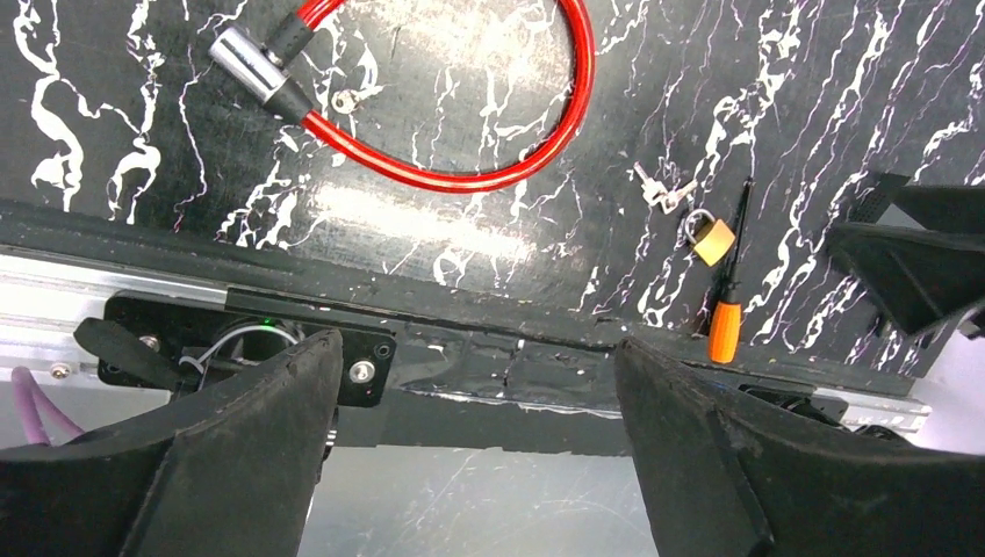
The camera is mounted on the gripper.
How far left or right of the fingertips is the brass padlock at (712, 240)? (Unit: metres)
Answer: 0.213 m right
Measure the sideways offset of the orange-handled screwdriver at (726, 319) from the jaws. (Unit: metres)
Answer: 0.244 m right
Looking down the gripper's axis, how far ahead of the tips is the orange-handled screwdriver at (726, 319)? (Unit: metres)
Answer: 0.209 m
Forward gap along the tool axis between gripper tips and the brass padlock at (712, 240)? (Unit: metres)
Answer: 0.243 m
